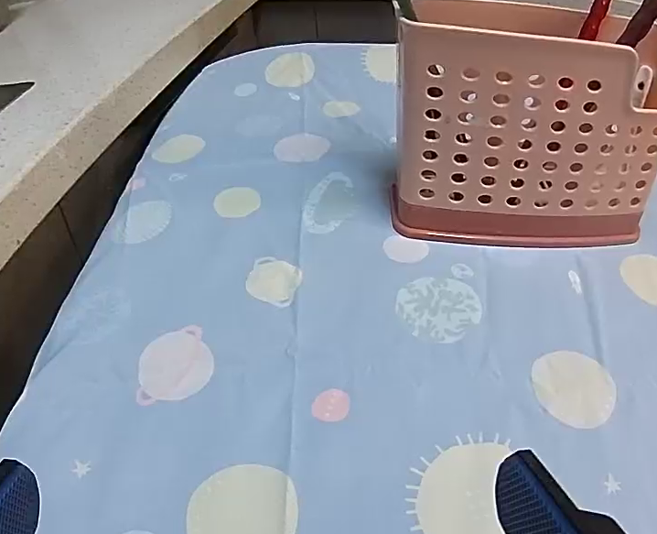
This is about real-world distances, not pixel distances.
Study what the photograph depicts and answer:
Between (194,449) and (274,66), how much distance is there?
1.424 feet

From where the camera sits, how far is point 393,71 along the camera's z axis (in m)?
0.55

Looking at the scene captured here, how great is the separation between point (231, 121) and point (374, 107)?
13.1 cm

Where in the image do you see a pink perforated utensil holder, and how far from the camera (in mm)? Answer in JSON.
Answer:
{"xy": [527, 139], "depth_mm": 315}

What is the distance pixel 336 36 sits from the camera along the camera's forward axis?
791 mm

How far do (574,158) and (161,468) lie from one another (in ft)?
0.96

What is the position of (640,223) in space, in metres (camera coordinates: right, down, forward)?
(0.239, -0.035, 0.382)

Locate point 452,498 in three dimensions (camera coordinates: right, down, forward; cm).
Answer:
(5.9, 10.4, 23.8)

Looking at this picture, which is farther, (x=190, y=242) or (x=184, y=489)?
(x=190, y=242)

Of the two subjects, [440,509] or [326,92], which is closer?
[440,509]

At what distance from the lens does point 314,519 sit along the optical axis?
23.2cm

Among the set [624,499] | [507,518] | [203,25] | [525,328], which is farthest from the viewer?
[203,25]

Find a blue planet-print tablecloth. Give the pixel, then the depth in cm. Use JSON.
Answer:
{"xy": [307, 359], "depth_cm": 29.9}

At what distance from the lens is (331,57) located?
0.57 meters

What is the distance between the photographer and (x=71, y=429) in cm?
26.6

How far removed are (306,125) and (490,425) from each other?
311 millimetres

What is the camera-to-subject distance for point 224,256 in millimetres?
359

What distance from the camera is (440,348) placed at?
302 millimetres

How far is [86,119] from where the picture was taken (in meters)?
0.41
